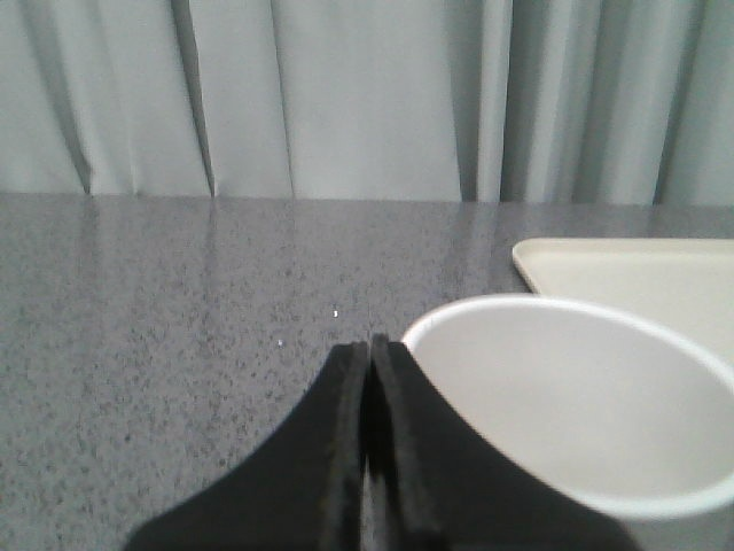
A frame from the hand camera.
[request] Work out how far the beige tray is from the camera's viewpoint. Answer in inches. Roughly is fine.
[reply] 16
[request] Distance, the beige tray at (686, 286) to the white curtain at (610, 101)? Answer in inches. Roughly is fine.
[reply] 11
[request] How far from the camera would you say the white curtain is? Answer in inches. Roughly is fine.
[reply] 24
